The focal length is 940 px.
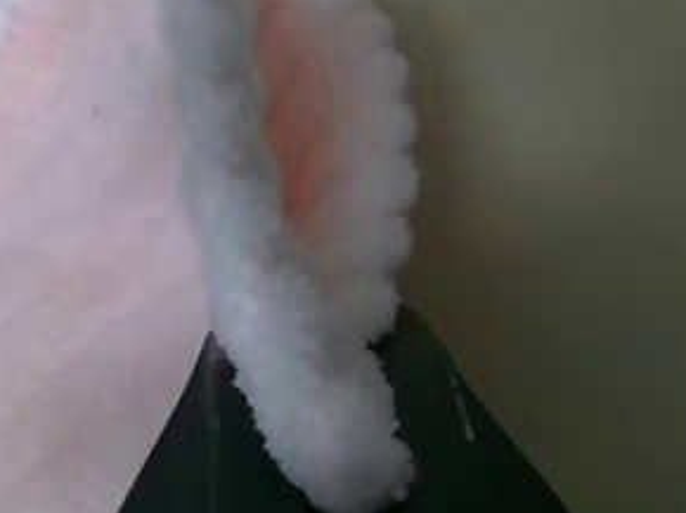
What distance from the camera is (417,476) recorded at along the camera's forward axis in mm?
65

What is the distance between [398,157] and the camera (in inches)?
3.72

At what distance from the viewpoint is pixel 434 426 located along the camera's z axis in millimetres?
68

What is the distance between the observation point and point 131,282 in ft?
0.374

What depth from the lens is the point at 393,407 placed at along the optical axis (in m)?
0.068

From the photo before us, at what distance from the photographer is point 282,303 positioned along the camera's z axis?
0.234 ft

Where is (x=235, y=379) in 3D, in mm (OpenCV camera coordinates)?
(-8, 9, 68)

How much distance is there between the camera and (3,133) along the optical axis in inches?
5.44

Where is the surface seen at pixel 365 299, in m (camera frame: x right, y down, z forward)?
(0.002, 0.003, 0.076)

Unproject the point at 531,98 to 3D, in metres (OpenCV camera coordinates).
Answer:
(0.019, -0.016, 0.097)

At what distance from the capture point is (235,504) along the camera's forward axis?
0.202 feet

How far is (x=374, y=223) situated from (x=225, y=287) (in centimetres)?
2.1

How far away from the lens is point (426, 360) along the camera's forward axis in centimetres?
7.2

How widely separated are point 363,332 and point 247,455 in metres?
0.014

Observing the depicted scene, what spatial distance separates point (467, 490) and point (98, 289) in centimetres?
6.8

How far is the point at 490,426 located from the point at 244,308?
20 millimetres
